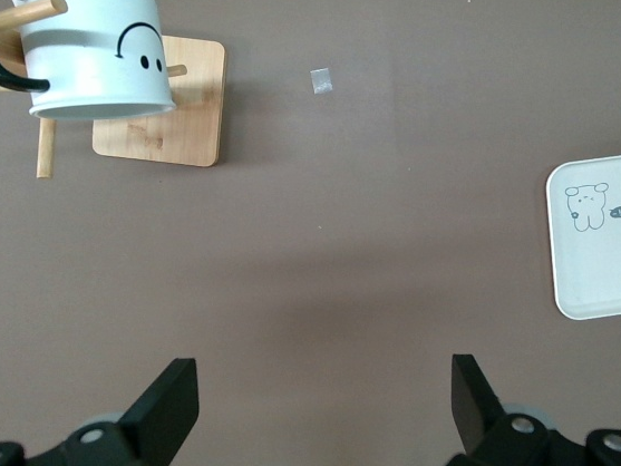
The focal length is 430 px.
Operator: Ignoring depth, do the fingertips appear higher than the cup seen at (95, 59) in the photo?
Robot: no
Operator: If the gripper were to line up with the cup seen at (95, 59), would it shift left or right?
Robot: left
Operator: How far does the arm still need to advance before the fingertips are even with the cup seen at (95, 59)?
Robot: 123mm
